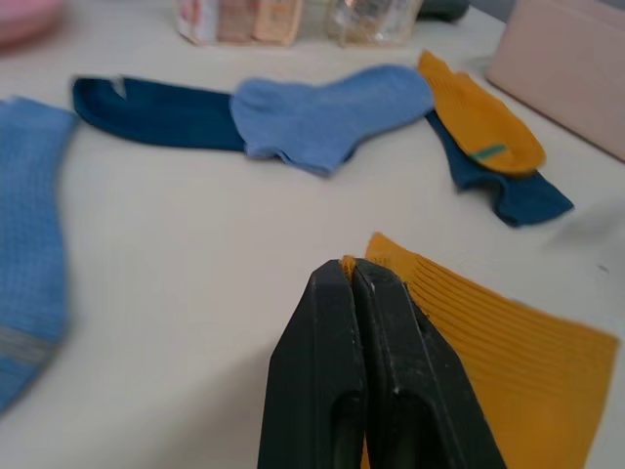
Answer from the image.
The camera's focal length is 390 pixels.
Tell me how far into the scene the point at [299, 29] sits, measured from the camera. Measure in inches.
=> 18.2
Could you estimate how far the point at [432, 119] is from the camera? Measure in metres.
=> 0.356
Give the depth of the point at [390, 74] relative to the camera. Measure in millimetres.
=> 376
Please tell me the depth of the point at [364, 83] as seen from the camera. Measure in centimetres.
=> 35.3
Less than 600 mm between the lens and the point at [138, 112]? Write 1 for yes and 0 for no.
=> 1
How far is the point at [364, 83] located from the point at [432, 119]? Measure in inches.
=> 2.8
